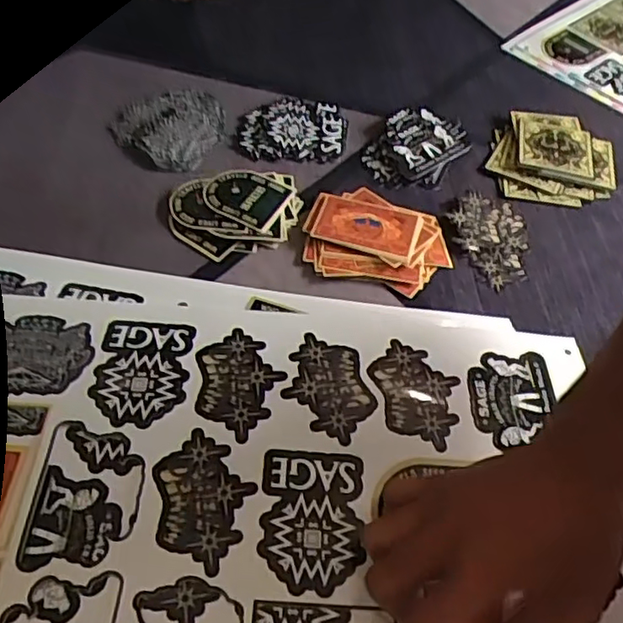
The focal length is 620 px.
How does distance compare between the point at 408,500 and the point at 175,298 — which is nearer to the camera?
the point at 408,500

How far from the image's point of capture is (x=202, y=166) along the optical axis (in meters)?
0.54

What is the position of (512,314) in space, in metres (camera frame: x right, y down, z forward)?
(0.151, 0.002, 0.463)

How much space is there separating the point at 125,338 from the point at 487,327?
0.809ft

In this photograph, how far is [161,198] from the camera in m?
0.51

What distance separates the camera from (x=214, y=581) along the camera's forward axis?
31.8cm

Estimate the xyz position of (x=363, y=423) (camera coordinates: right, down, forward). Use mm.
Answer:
(31, 67, 373)

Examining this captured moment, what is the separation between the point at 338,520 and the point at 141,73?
1.590ft

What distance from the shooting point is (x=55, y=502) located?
336mm

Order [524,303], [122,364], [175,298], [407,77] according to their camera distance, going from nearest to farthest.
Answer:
[122,364], [175,298], [524,303], [407,77]

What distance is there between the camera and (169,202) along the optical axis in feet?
1.65

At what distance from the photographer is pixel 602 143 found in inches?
22.57

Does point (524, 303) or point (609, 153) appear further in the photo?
point (609, 153)

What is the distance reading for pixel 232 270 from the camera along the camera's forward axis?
0.47m

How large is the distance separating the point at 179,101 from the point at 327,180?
17.0 centimetres

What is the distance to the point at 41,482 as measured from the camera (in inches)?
13.46

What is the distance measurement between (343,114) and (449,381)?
0.998ft

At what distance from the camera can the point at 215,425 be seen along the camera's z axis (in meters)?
0.36

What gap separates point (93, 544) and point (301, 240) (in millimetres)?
267

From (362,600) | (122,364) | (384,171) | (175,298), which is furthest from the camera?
(384,171)

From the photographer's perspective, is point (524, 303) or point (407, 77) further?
point (407, 77)

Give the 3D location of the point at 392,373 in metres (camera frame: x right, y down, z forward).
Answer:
(0.052, 0.040, 0.394)
